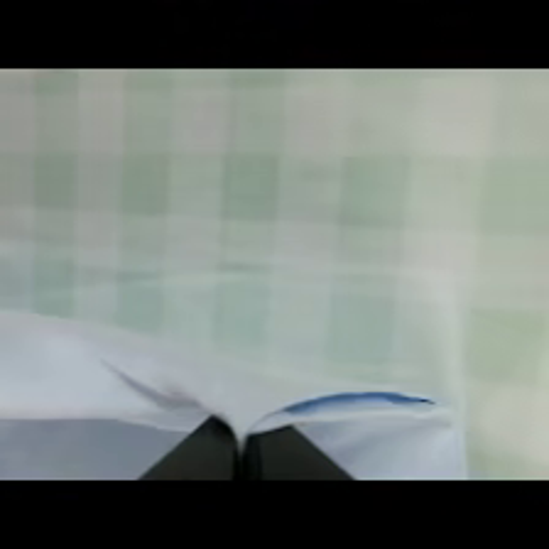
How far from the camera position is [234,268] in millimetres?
366

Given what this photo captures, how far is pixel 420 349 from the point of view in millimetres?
320

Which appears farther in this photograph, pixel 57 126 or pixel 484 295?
pixel 57 126

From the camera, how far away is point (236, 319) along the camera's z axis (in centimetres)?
36.7

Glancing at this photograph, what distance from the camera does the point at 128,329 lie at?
405 millimetres

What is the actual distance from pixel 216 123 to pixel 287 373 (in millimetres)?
167

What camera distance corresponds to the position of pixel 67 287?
424 millimetres

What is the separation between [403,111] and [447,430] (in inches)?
7.14

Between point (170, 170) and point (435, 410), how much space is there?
22.6 cm

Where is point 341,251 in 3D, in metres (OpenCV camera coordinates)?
(0.062, -0.033, 0.337)

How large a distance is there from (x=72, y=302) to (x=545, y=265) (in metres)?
0.31

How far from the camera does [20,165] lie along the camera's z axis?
43.0 cm

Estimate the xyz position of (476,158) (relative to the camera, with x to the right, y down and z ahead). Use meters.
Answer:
(0.128, -0.079, 0.302)

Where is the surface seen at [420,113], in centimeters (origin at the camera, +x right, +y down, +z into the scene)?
(10.0, -10.6, 31.1)

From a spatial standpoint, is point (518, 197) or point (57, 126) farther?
point (57, 126)

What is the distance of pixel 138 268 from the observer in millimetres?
395

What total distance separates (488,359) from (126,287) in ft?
0.79

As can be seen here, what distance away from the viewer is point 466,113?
0.30m

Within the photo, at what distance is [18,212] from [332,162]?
24.8 centimetres

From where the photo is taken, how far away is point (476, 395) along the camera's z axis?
31.0 cm
